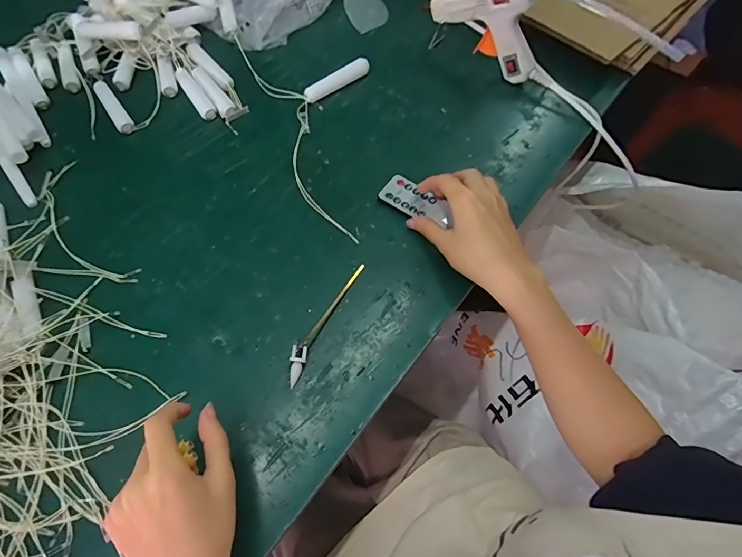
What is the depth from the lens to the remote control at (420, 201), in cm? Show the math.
Edge pixels: (385, 184), (452, 223)
Actual size across the view ≈ 8.3 cm
Apparent size = sqrt((452 - 385)^2 + (223 - 184)^2) = 78 px
Focal length ≈ 420 px
Distance from the camera = focal length * actual size / apparent size = 420 * 8.3 / 78 = 44.7 cm
